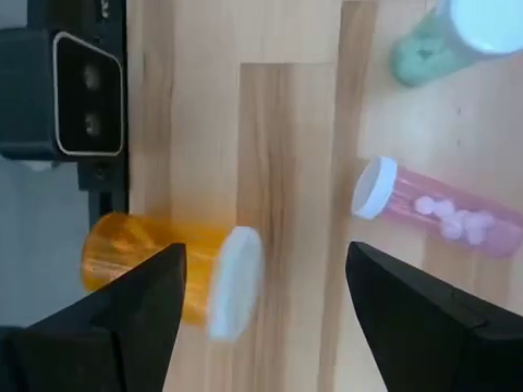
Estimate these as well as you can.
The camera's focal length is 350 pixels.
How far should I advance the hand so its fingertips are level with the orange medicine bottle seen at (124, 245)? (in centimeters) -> 4.2 cm.
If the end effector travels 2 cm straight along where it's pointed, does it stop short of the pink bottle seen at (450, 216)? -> Yep.
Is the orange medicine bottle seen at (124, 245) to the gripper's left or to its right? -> Left.
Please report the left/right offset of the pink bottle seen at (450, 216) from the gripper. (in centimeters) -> 8.1 cm to the right.
